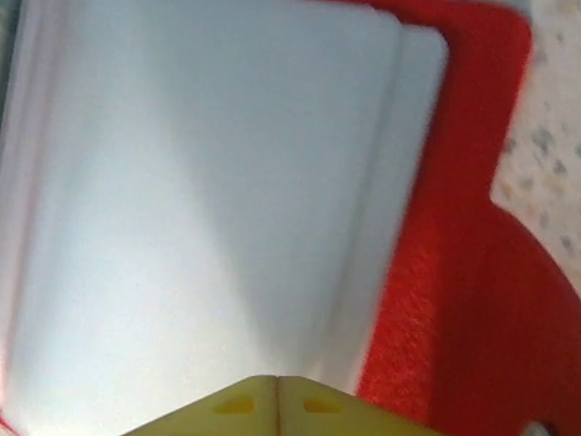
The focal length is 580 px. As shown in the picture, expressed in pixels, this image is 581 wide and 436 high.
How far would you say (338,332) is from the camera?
0.096 meters

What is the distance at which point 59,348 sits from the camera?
0.112 m

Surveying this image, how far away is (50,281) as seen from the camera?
0.112m

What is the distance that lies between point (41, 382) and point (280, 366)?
5.2cm

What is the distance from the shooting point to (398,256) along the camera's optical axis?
0.305 ft

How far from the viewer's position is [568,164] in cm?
8.6

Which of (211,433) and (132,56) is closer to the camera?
(211,433)

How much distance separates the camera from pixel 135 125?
0.332 feet

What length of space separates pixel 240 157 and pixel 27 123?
0.048 meters

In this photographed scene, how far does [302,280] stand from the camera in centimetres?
9.4

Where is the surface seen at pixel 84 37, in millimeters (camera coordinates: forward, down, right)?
(104, -34, -39)

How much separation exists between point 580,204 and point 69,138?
90 millimetres

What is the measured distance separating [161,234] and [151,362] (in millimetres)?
24

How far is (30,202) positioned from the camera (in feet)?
0.374

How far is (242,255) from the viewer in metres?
0.097

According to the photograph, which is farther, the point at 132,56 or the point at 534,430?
the point at 132,56

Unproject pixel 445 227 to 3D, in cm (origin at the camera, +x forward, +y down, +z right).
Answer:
(9.1, 0.1, 2.4)

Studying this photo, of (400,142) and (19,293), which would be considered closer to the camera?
(400,142)

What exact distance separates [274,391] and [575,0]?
72 millimetres

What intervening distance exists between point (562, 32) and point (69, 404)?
10.9cm

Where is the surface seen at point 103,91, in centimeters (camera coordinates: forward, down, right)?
(10.3, -2.3, -3.4)
